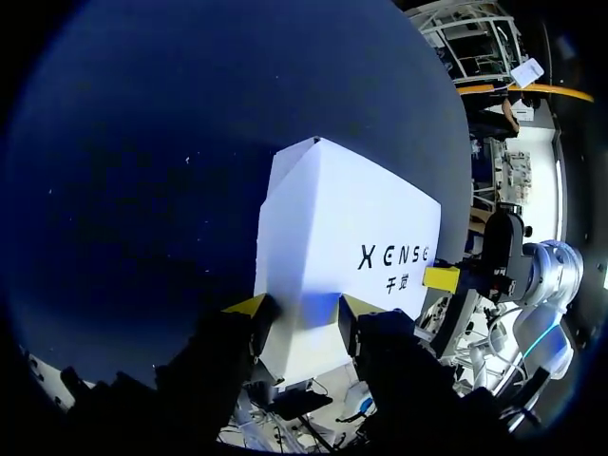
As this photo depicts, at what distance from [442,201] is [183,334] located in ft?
1.310

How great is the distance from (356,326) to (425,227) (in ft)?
0.489

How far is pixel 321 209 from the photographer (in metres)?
0.096

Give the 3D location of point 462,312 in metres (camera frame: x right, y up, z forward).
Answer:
(0.986, -0.561, 0.884)

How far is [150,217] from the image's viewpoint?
0.282 feet

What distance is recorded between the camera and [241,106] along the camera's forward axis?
0.348 ft

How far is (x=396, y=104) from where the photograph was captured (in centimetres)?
19.6

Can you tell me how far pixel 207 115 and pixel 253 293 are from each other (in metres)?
0.117

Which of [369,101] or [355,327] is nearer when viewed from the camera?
[355,327]

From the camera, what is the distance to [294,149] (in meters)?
0.103

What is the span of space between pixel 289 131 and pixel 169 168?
8.1 cm

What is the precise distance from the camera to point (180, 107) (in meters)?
0.085

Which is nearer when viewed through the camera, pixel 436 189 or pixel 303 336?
pixel 303 336

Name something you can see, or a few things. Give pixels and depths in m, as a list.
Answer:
- box (352, 218): 0.110 m

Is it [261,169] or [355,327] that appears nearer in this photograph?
[355,327]

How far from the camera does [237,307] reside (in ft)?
0.297

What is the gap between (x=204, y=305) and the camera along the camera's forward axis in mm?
108

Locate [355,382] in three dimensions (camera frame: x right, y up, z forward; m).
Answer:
(0.577, -1.835, 1.719)
